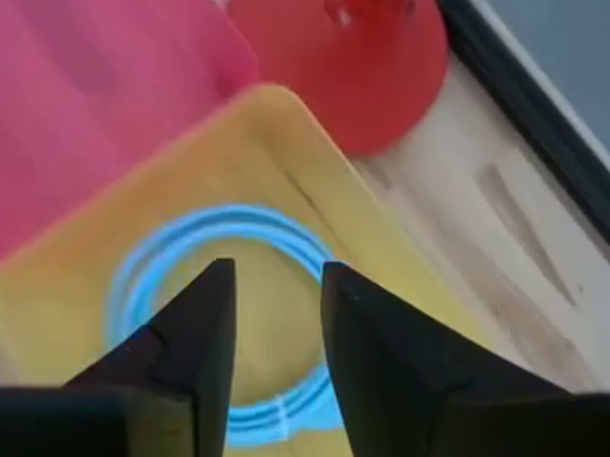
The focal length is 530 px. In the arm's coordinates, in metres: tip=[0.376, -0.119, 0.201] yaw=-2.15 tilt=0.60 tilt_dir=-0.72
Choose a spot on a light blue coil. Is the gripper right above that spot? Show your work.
Light blue coil: pixel (264, 423)
Going straight down, the gripper lands at: (215, 303)
Offset right in the image ≈ 0.025 m
Offset up in the image ≈ -0.064 m
Image right, in the arm's axes = (cos(yaw), sin(yaw)) = (cos(-2.15), sin(-2.15)) = (-0.547, -0.837)
Image up, in the arm's axes = (-sin(yaw), cos(yaw)) = (0.837, -0.547)
Move = offset right × image right + offset up × image up = 0.025 × (-0.547, -0.837) + (-0.064) × (0.837, -0.547) = (-0.067, 0.014) m
New position = tip + move = (0.376, -0.119) + (-0.067, 0.014) = (0.309, -0.105) m
Distance to move = √((-0.067)² + 0.014²) = 0.068 m
Lined up (within 0.02 m)? 0.068 ≥ 0.02, so no
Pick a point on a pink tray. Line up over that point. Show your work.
Pink tray: pixel (18, 44)
Going straight down, the gripper lands at: (215, 303)
Offset right in the image ≈ -0.126 m
Offset up in the image ≈ 0.159 m
Image right, in the arm's axes = (cos(yaw), sin(yaw)) = (cos(-2.15), sin(-2.15)) = (-0.547, -0.837)
Image up, in the arm's axes = (-sin(yaw), cos(yaw)) = (0.837, -0.547)
Move = offset right × image right + offset up × image up = -0.126 × (-0.547, -0.837) + 0.159 × (0.837, -0.547) = (0.202, 0.018) m
New position = tip + move = (0.376, -0.119) + (0.202, 0.018) = (0.578, -0.101) m
Distance to move = √(0.202² + 0.018²) = 0.203 m
Lined up to begin with (within 0.02 m)? 0.203 ≥ 0.02, so no
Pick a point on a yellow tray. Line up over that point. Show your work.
Yellow tray: pixel (259, 156)
Going straight down, the gripper lands at: (215, 303)
Offset right in the image ≈ 0.026 m
Offset up in the image ≈ 0.090 m
Image right, in the arm's axes = (cos(yaw), sin(yaw)) = (cos(-2.15), sin(-2.15)) = (-0.547, -0.837)
Image up, in the arm's axes = (-sin(yaw), cos(yaw)) = (0.837, -0.547)
Move = offset right × image right + offset up × image up = 0.026 × (-0.547, -0.837) + 0.090 × (0.837, -0.547) = (0.061, -0.071) m
New position = tip + move = (0.376, -0.119) + (0.061, -0.071) = (0.437, -0.190) m
Distance to move = √(0.061² + (-0.071)²) = 0.094 m
Lined up to begin with (within 0.02 m)? 0.094 ≥ 0.02, so no
